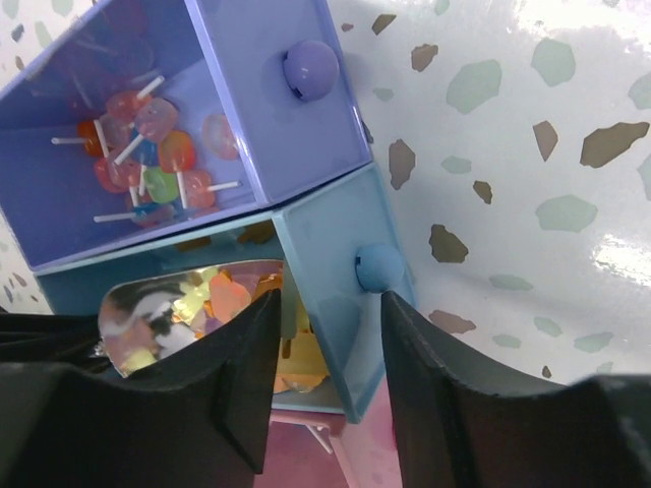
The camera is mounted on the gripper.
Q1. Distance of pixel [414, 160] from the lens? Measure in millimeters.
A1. 166 millimeters

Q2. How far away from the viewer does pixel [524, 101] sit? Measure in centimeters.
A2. 14.1 centimeters

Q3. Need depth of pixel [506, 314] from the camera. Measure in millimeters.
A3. 173 millimeters

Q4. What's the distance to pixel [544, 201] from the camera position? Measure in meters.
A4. 0.149 meters

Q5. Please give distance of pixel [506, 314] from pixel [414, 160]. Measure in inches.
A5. 3.1 inches

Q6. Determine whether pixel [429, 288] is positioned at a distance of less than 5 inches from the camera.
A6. no

